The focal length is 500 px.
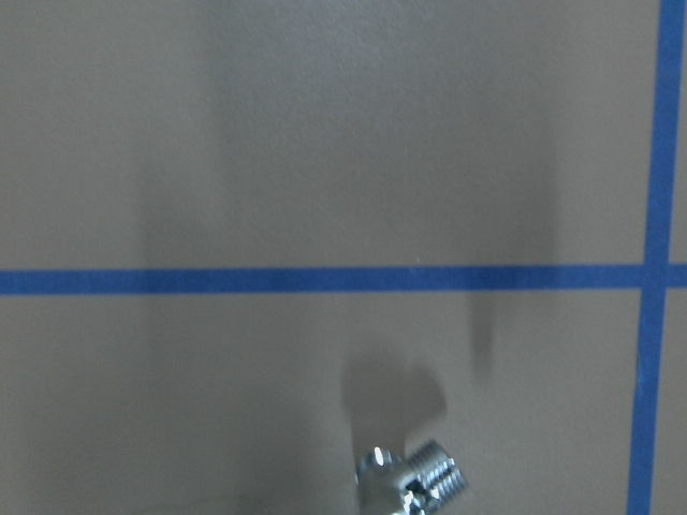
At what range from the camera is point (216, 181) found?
18.6cm

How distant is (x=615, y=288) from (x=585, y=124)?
0.211ft

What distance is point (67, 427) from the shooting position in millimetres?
195

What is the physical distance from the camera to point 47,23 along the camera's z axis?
18.0 centimetres

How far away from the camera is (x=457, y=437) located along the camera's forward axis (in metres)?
0.198

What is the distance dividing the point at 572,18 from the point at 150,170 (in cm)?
16.7

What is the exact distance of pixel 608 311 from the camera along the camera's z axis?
194mm

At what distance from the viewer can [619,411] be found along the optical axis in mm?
199

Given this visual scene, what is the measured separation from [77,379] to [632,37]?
248 mm

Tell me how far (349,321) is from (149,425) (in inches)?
3.51

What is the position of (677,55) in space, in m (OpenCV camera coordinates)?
(0.125, -0.075, 0.185)

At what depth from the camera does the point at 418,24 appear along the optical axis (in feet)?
0.597

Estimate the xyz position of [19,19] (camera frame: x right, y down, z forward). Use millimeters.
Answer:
(-118, -86, 179)

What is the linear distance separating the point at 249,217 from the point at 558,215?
118 millimetres

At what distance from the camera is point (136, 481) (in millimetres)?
198

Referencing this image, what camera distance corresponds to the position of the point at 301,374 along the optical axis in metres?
0.195

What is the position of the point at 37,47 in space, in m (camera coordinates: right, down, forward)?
(-0.112, -0.076, 0.180)

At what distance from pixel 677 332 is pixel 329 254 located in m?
0.142
